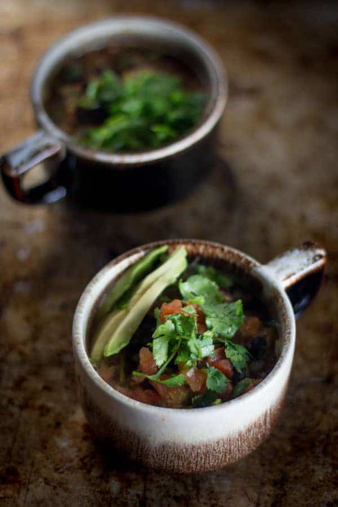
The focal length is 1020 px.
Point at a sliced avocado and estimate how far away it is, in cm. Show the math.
Pixel: (146, 299)
Edges: (105, 355), (183, 247)
Size in pixels = √((183 − 105)² + (355 − 247)²) = 133 px
Actual size ≈ 7.0 cm
Depth = focal length × actual size ÷ size in pixels = 1020 × 7.0 ÷ 133 = 53.7 cm
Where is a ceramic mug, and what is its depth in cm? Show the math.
Pixel: (209, 422)
Edges: (120, 448), (316, 248)
Size in pixels = √((316 − 120)² + (448 − 248)²) = 280 px
Actual size ≈ 13.7 cm
Depth = focal length × actual size ÷ size in pixels = 1020 × 13.7 ÷ 280 = 49.9 cm
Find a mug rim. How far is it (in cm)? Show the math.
Pixel: (141, 406)
Edges: (72, 333), (293, 320)
Size in pixels = √((293 − 72)² + (333 − 320)²) = 221 px
Actual size ≈ 11.2 cm
Depth = focal length × actual size ÷ size in pixels = 1020 × 11.2 ÷ 221 = 51.7 cm
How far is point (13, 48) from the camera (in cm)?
78.0
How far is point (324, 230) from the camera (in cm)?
65.4
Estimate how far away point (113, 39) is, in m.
0.717
